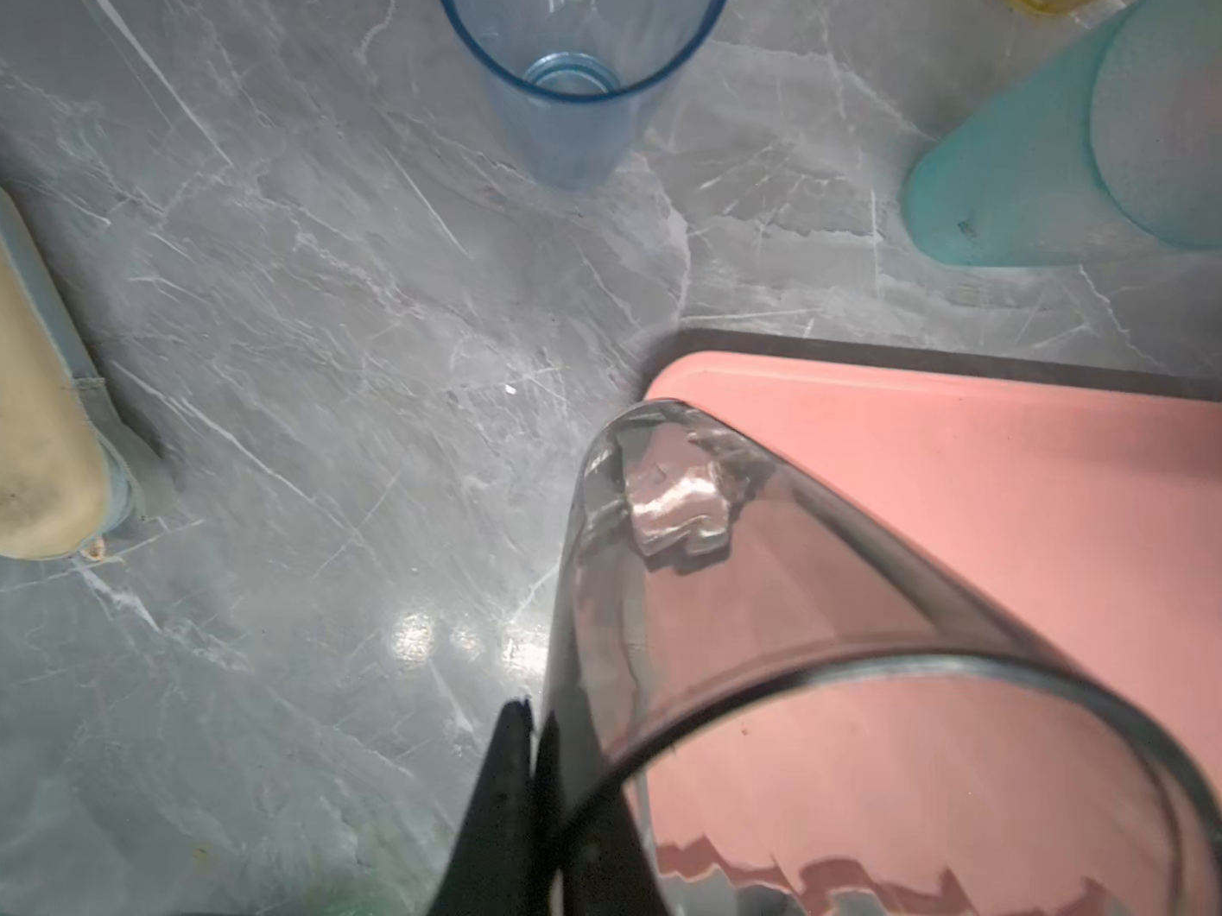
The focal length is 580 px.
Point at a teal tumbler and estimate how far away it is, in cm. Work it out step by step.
Location: (1159, 144)
Edge pixels: (1064, 51), (1193, 249)
Apparent span = sqrt((1193 - 1064)**2 + (249 - 51)**2) = 236 px
Real span ~ 7.2 cm
Distance from the camera = focal length * real span / apparent span = 580 * 7.2 / 236 = 17.7 cm
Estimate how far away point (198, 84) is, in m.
0.29
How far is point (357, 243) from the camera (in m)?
0.30
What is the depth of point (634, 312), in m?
0.30
